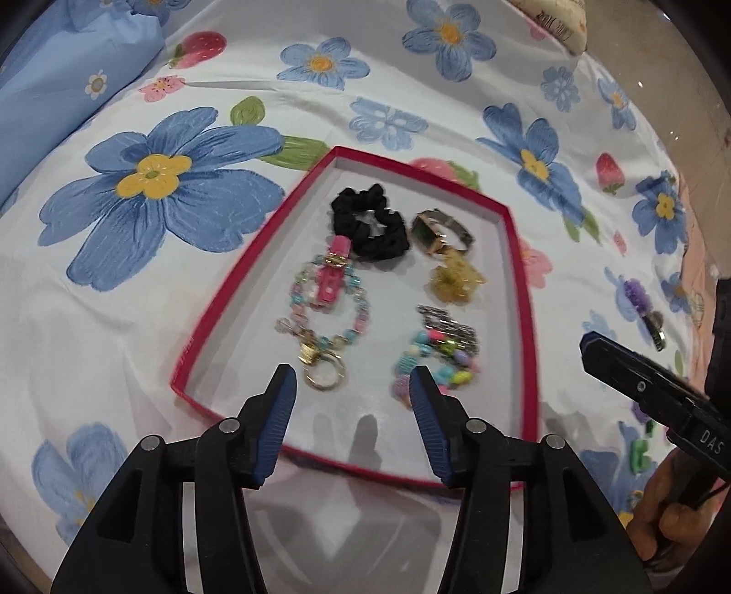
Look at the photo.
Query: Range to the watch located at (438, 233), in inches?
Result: 9.0
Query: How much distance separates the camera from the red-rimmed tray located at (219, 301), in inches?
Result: 6.1
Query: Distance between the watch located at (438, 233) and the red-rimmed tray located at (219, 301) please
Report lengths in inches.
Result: 7.1
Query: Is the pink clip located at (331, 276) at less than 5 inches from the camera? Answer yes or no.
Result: no
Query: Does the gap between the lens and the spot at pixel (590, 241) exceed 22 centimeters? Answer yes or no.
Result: yes
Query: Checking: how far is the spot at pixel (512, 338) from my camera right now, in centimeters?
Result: 20.2
